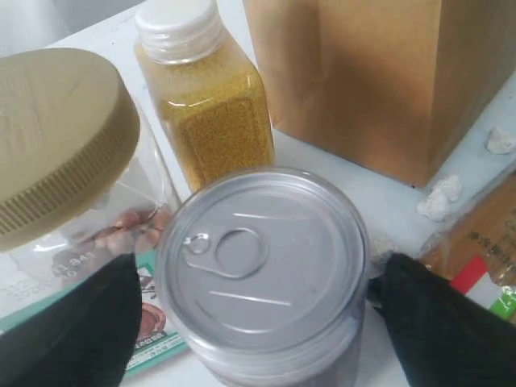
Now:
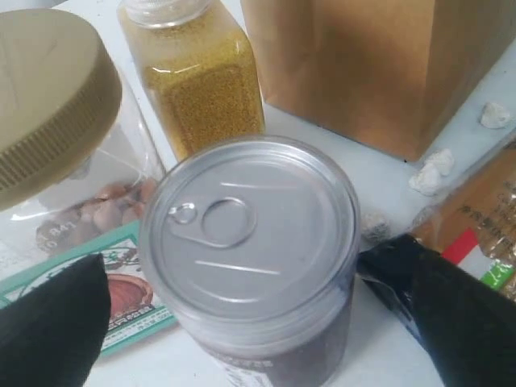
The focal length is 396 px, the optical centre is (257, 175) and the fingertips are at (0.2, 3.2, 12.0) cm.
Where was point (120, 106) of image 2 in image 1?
[138, 140]
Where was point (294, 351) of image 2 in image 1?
[306, 381]
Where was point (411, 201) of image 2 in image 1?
[420, 226]
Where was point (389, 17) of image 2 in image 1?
[393, 51]
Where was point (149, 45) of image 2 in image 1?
[165, 80]
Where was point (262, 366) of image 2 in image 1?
out of view
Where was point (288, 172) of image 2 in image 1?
[298, 202]
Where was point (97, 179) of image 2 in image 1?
[114, 209]
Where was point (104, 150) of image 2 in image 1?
[122, 182]
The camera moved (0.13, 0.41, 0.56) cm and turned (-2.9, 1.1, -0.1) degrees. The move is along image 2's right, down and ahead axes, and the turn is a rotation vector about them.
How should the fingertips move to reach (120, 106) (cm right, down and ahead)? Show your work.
Same point in image 1: (138, 140)
Lens distortion: small
Without the rotation = (138, 140) rotated by (2.9, -1.1, 0.1) degrees = (129, 119)
Parallax in y = 119 - 106 = 13 px
Pixels from centre = 119 - 175 = -56 px
Depth = (focal length × move down - pixels from centre × move ahead) / parallax = (396 × 0.41 - (-56) × 0.56) / 13 = (162.36 - (-31.36)) / 13 = 193.72 / 13 = 14.9 cm
Right of the camera = (x - centre x) × depth / focal length = (120 - 257) × 14.9 / 396 = -5.2 cm
Down from the camera = (y - centre y) × depth / focal length = (106 - 175) × 14.9 / 396 = -2.6 cm
From the fingertips = (right, down, depth) - fingertips = (-5.2, -2.6, 14.9) - (0.2, 3.2, 12.0) = (-5.4, -5.8, 2.9) cm
If I closed now, would that point be between the fingertips? no
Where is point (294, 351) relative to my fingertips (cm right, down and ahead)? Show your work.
Same point in image 1: (306, 381)
Lens distortion: small
Without the rotation = (306, 381) rotated by (2.9, -1.1, 0.1) degrees = (297, 356)
Parallax in y = 356 - 351 = 5 px, too small to triangulate
Depth ≈ 13.1 cm
Right of the camera = (x - centre x) × depth / focal length = (294 - 257) × 13.1 / 396 = 1.2 cm
Down from the camera = (y - centre y) × depth / focal length = (351 - 175) × 13.1 / 396 = 5.8 cm
From the fingertips = (right, down, depth) - fingertips = (1.2, 5.8, 13.1) - (0.2, 3.2, 12.0) = (1.0, 2.6, 1.1) cm
If I closed now, would that point be between the fingertips? no
